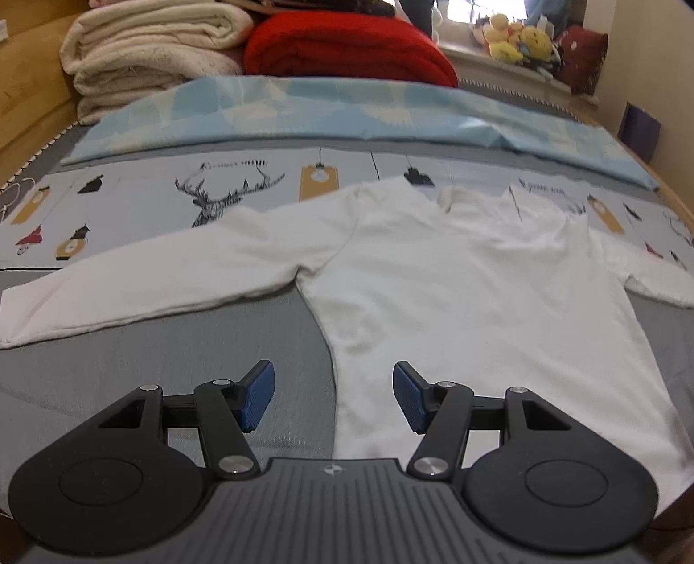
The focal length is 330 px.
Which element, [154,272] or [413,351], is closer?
[413,351]

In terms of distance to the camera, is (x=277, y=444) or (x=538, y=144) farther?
(x=538, y=144)

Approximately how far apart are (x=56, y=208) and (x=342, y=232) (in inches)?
21.65

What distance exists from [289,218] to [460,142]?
1.551ft

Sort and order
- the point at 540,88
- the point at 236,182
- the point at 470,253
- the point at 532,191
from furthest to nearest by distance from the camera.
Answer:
the point at 540,88 > the point at 532,191 > the point at 236,182 > the point at 470,253

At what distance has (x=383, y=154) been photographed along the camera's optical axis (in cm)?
60.2

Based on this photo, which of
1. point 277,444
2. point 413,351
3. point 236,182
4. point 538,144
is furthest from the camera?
point 538,144

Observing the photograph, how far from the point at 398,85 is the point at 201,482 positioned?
88.5 centimetres

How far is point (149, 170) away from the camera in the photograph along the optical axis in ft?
1.721

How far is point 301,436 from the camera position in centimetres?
25.0

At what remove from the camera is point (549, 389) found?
0.928ft

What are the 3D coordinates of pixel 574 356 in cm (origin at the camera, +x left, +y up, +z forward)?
(-26.2, -8.4, 31.1)

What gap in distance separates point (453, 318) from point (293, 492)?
0.314 meters

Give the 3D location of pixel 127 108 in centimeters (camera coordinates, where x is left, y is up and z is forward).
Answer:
(57.4, 46.5, 65.2)

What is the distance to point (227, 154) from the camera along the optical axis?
56.8 centimetres

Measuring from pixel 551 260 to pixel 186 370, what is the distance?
483mm

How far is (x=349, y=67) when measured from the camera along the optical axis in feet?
2.345

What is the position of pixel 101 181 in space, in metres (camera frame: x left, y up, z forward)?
(0.475, 0.200, 0.500)

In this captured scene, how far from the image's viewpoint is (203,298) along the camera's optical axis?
1.103 feet

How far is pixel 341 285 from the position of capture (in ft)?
1.187

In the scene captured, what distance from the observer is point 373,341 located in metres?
0.316

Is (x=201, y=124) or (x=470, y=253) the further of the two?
(x=201, y=124)

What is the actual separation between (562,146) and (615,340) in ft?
2.367
